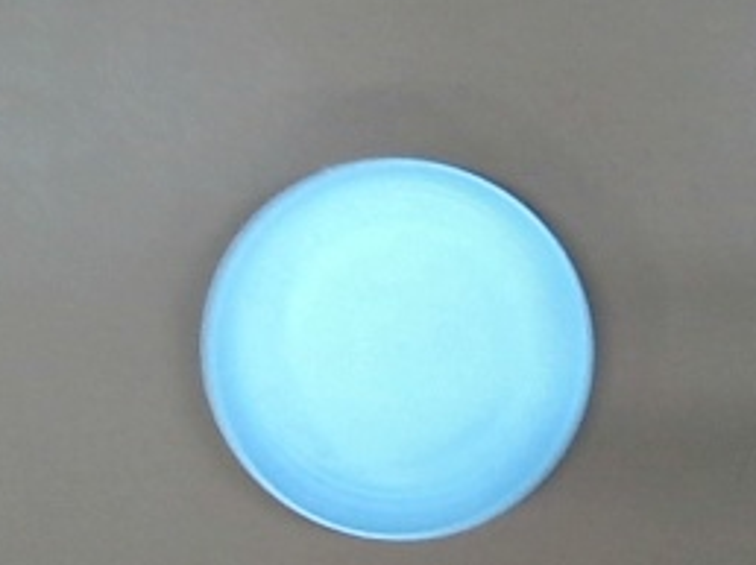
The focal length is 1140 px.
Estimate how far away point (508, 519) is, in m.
0.627
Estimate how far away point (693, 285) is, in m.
0.612
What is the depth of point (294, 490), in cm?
60.7
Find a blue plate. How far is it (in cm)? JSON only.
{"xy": [397, 349], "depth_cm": 60.7}
